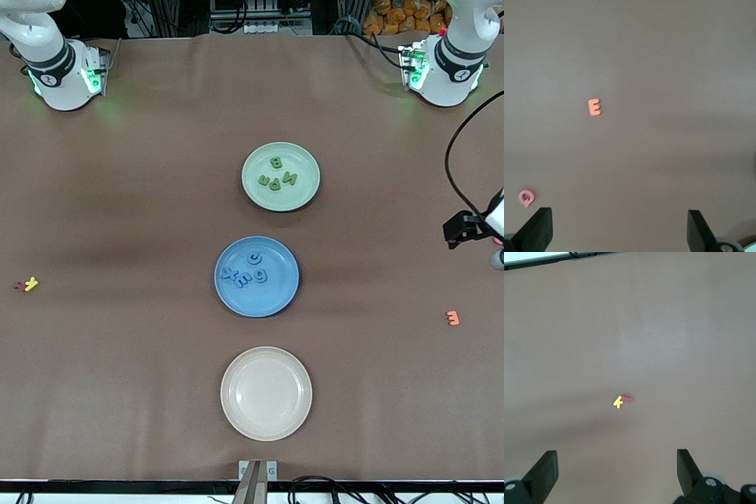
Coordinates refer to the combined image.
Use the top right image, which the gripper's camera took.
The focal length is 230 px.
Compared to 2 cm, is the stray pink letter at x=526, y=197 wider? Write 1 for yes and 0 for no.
1

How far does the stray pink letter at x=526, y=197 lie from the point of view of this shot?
approx. 49.8 cm

